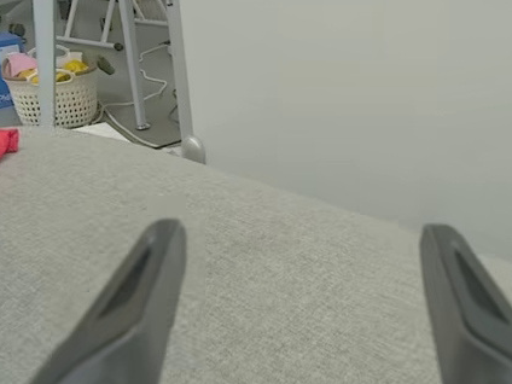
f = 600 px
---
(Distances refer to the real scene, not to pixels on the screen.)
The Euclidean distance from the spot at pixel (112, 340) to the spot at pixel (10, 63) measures 175.0cm.
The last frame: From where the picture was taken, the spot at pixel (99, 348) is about 8.2cm away.
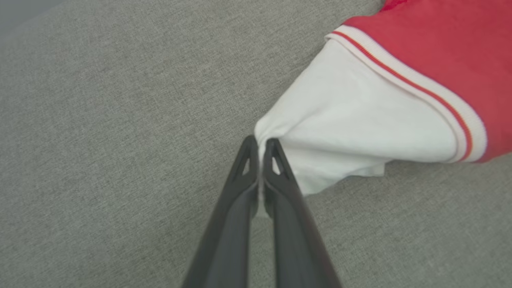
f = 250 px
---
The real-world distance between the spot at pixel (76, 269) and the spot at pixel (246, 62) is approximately 18.3cm.
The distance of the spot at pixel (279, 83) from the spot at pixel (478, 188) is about 15.0cm.
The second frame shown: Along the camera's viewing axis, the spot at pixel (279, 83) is 17.9cm out.
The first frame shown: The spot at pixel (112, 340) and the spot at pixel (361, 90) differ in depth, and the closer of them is the spot at pixel (112, 340).
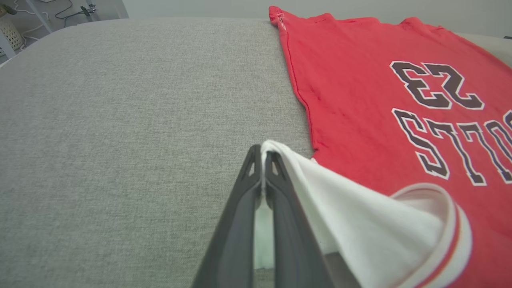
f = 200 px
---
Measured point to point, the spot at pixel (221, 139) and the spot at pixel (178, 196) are 5.4cm apart.
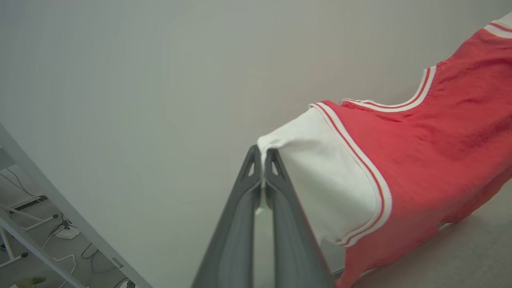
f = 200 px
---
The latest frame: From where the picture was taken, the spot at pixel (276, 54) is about 30.3cm away.
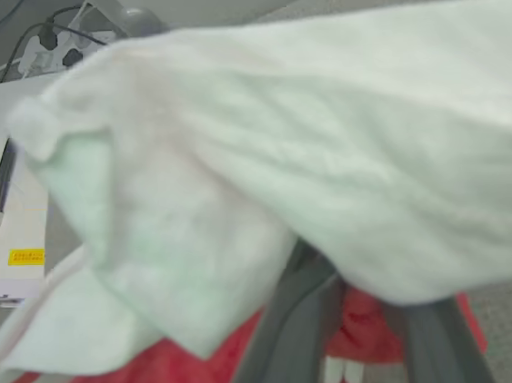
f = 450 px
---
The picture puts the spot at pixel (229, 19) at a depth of 59.5cm.
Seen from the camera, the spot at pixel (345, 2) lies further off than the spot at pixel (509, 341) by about 11.5cm.
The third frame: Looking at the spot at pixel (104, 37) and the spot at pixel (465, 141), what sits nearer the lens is the spot at pixel (465, 141).
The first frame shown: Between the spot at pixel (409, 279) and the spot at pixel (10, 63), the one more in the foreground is the spot at pixel (409, 279).
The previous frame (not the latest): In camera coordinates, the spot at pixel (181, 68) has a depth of 28.9cm.
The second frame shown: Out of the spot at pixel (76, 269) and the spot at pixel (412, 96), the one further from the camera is the spot at pixel (76, 269).
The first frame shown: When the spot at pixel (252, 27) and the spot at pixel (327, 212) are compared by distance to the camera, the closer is the spot at pixel (327, 212).
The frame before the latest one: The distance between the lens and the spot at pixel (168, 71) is 28.7cm.
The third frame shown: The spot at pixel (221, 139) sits 16.0cm from the camera.
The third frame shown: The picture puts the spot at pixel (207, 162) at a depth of 14.8cm.
